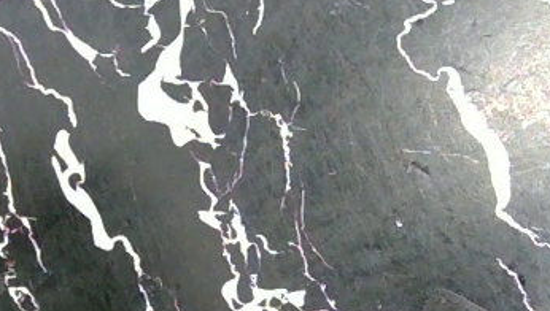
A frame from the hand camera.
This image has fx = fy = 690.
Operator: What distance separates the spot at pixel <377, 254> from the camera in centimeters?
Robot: 23.2 cm
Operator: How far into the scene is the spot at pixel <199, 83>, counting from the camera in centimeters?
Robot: 25.6 cm
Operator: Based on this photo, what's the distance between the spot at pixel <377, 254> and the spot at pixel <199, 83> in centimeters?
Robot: 9.0 cm
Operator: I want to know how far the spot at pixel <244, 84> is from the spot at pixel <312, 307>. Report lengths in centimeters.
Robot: 8.3 cm
